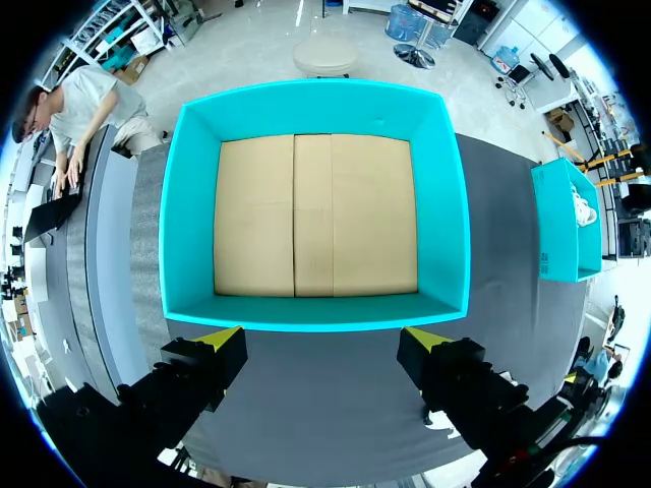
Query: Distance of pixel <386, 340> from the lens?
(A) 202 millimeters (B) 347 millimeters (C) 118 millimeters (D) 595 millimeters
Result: (B) 347 millimeters
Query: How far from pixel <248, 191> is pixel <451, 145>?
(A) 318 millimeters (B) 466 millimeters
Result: (A) 318 millimeters
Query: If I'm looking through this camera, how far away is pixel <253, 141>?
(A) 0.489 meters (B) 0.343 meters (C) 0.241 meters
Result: (B) 0.343 meters
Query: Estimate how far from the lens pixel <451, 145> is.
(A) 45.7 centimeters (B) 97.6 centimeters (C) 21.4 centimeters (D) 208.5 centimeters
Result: (C) 21.4 centimeters
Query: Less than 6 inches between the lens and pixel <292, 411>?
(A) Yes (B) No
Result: (B) No
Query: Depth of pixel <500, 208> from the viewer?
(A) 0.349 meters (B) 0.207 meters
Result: (A) 0.349 meters
